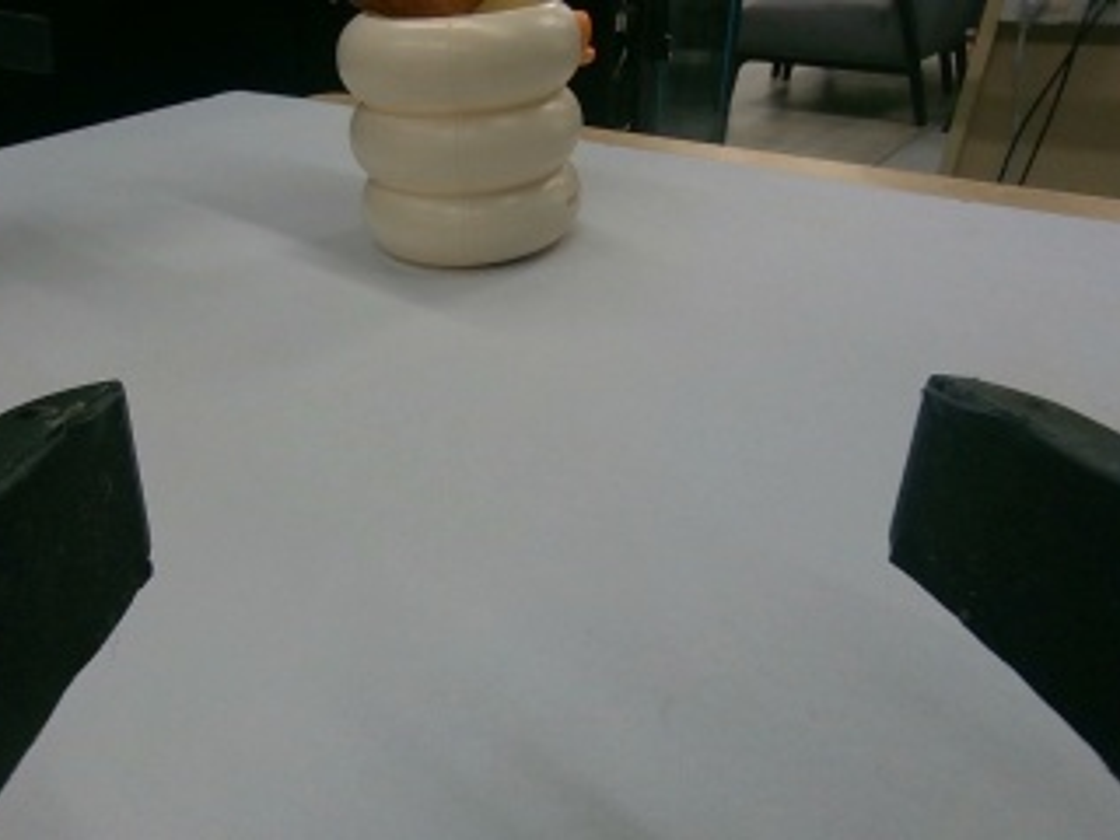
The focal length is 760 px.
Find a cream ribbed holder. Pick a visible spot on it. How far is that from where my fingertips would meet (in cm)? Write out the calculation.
Where the fingertips would meet: pixel (524, 463), depth ≈ 11.2 cm
Cream ribbed holder: pixel (467, 138), depth ≈ 30.3 cm
Ahead = object depth - fingertip depth = 30.3 - 11.2 = 19.1 cm
Right of the fingertips ≈ -0.8 cm
Down from the fingertips ≈ -11.8 cm
Distance = sqrt(ahead^2 + right^2 + down^2) = sqrt(19.1^2 + (-0.8)^2 + (-11.8)^2) = 22.5 cm
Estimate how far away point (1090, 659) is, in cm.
6.9
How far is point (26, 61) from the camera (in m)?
0.360
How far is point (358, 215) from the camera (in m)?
0.406
